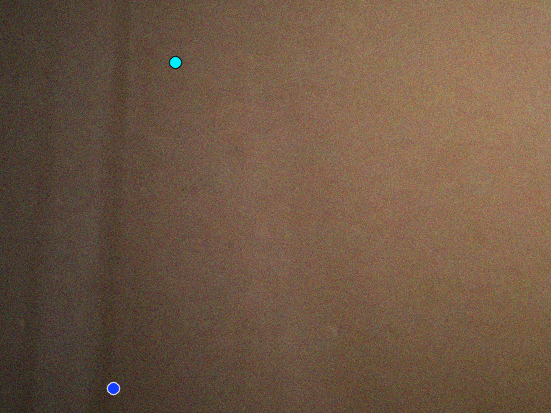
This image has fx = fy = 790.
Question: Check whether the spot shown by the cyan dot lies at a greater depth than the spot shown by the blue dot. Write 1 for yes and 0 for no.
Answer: 1

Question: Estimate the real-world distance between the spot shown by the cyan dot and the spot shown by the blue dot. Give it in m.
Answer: Just about 0.069 m.

